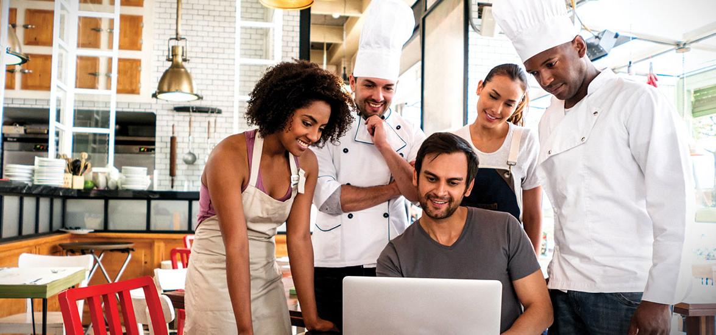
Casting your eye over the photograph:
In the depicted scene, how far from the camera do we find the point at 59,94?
7.04 m

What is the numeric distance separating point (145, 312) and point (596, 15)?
4.41 m

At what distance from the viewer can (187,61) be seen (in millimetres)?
7336

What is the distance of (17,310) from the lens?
476cm

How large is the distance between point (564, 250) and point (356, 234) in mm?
752

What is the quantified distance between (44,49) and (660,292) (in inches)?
363

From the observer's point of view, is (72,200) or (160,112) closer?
(72,200)

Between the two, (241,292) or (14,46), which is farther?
(14,46)

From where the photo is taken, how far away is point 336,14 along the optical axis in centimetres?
898

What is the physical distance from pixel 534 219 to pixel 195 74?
6.92 m

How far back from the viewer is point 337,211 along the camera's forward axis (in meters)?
2.16

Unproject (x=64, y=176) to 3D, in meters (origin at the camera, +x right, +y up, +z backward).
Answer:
(-2.96, -0.09, -5.89)

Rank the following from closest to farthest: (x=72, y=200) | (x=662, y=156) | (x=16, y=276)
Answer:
1. (x=662, y=156)
2. (x=16, y=276)
3. (x=72, y=200)

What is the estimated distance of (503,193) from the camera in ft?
7.18

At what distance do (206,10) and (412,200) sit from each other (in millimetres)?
6964

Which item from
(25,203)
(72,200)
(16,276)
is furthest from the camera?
(72,200)

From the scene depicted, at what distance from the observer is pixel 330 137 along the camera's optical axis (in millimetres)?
2107

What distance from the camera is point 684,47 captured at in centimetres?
365

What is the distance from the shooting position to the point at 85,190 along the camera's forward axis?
600 cm

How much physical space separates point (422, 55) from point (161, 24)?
168 inches

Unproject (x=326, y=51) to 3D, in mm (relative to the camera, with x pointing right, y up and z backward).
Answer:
(-718, 2629, -13188)

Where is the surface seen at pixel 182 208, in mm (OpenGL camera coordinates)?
(-1879, -434, -6234)

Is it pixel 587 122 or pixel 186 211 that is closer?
pixel 587 122
